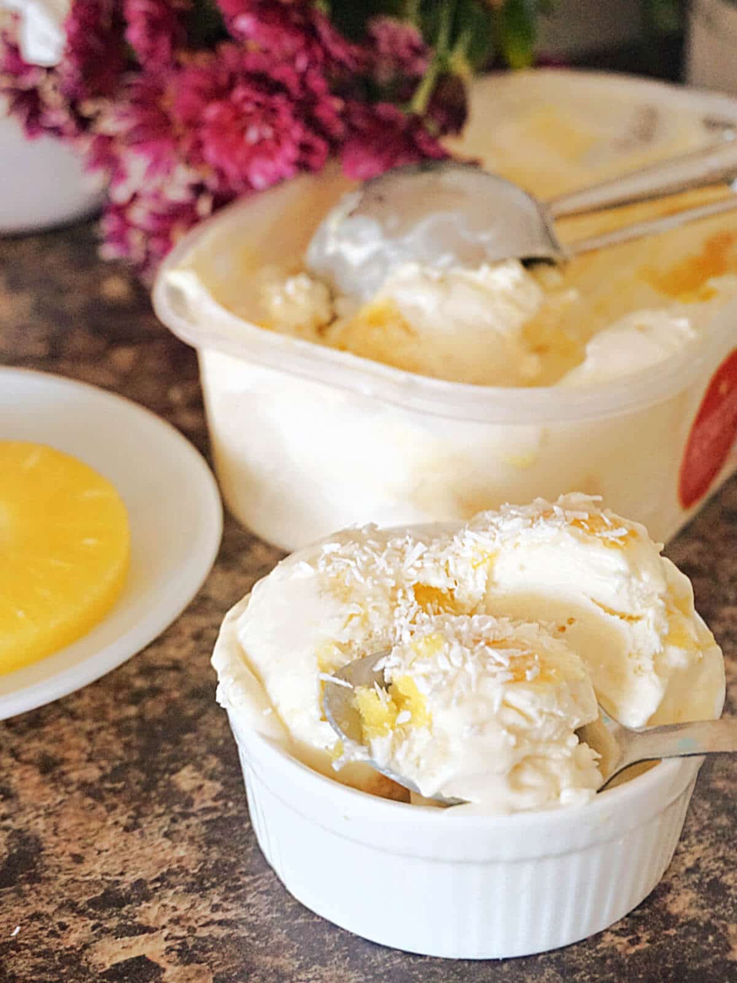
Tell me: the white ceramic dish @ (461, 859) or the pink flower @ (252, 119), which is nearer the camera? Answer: the white ceramic dish
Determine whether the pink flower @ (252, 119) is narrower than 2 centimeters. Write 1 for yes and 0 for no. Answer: 0
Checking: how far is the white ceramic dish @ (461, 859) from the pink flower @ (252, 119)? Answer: 25.2 centimeters
